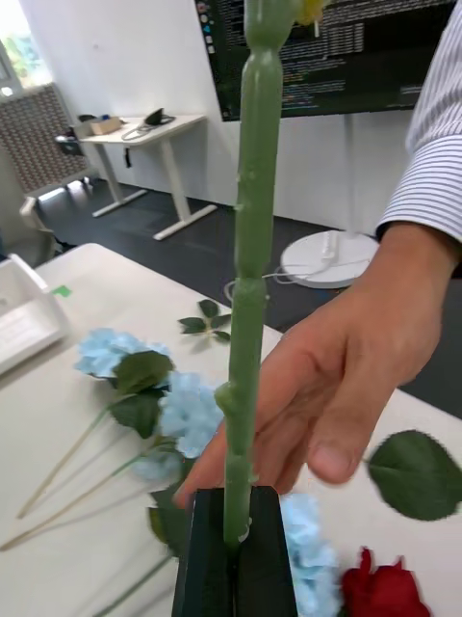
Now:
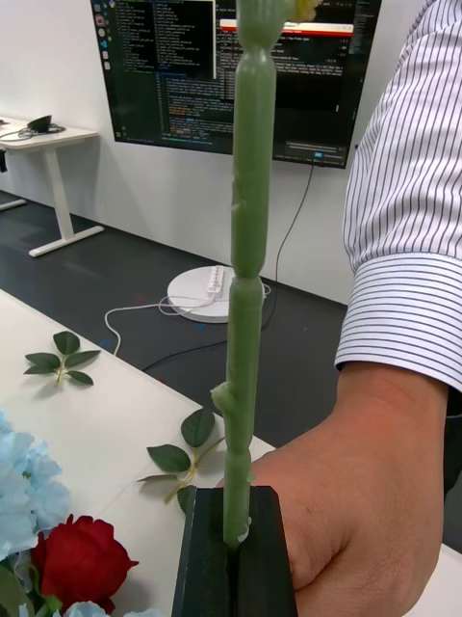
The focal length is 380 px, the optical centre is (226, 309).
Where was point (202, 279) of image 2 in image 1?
[316, 245]
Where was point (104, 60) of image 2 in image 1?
[208, 44]
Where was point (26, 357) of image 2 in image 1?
[178, 321]
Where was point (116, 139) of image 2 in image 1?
[224, 119]
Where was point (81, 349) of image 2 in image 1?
[220, 313]
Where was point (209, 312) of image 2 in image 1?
[325, 278]
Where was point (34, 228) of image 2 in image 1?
[156, 215]
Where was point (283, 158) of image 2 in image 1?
[397, 107]
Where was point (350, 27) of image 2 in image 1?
out of view
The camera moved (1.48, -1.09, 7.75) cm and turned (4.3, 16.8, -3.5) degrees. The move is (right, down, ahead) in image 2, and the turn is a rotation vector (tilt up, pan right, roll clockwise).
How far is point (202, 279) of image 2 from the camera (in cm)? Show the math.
Match in image 1: (316, 245)
Lens distortion: small
Corrected for the turn = (316, 245) rotated by (-4.3, -16.8, 3.5) degrees = (205, 278)
Shift in x = 205 − 202 = 3 px, too small to triangulate
Depth ≈ 217.2 cm
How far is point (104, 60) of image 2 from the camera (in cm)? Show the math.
Match in image 1: (208, 44)
Lens distortion: small
Corrected for the turn = (208, 44) rotated by (-4.3, -16.8, 3.5) degrees = (111, 68)
Shift in y = 68 − 60 = 8 px, too small to triangulate
Depth ≈ 157.8 cm
